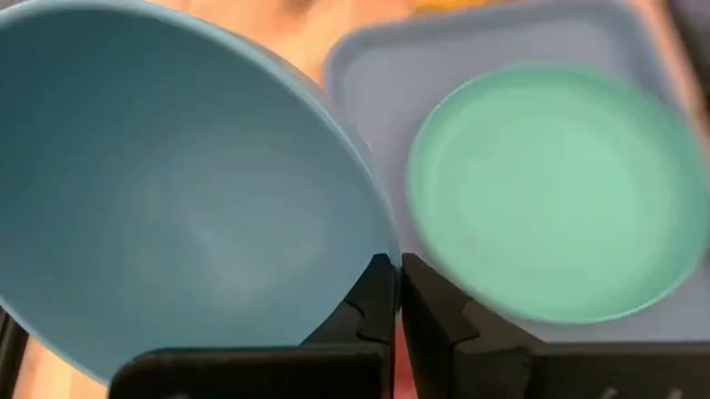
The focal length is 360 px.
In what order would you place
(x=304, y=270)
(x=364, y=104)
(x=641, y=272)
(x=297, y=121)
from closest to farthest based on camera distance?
(x=297, y=121), (x=304, y=270), (x=641, y=272), (x=364, y=104)

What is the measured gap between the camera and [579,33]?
40.6cm

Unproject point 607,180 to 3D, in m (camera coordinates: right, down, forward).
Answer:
(0.239, -0.022, 0.340)

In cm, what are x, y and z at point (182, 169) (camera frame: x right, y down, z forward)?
(-7.2, -1.4, 14.7)

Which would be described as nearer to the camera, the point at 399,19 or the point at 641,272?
the point at 641,272

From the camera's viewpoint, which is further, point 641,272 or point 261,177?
point 641,272

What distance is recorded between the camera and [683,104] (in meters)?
0.324

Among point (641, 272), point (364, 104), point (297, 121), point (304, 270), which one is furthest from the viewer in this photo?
point (364, 104)

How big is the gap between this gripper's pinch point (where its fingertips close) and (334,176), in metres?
0.039

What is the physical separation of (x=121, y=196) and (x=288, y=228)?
0.071 m

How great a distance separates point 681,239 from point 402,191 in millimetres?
240

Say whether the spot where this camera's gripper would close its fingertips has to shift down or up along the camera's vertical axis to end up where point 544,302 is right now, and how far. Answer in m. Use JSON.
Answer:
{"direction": "down", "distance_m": 0.068}

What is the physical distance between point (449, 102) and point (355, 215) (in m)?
0.290

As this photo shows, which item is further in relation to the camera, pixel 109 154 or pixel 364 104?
pixel 364 104

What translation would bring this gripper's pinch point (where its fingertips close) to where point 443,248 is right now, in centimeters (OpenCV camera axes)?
(6.9, 2.4, 22.5)

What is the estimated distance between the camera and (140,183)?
14.7cm

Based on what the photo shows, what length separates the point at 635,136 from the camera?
0.347m

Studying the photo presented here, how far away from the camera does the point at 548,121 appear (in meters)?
0.371

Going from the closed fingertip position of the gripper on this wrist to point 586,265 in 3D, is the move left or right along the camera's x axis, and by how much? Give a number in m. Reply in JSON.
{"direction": "right", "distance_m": 0.194}

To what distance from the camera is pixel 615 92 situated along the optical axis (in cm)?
37.0

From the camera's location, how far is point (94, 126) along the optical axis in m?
0.131

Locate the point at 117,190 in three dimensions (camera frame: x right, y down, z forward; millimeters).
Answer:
(-98, -5, 145)

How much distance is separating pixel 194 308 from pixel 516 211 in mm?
295

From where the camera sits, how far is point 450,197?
358mm

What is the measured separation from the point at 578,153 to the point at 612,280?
125 millimetres

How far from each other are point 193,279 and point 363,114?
0.981 feet

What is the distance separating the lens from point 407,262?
9.9cm
